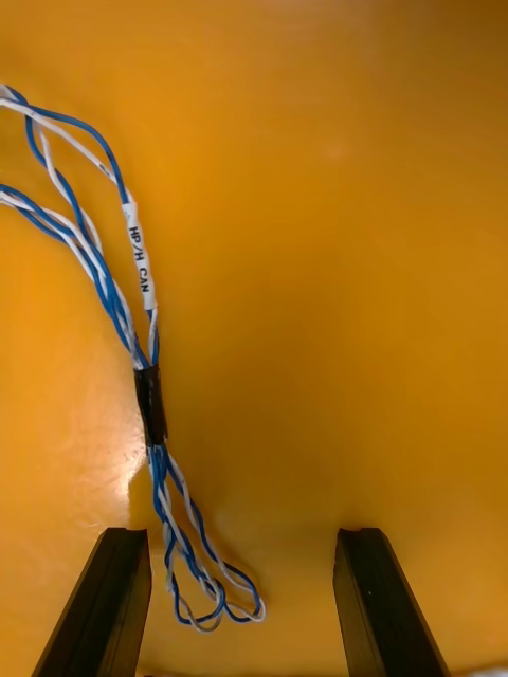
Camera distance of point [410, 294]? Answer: about 8.2 centimetres
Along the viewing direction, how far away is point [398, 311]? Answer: about 8.3 centimetres
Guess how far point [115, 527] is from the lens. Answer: about 10.9 centimetres
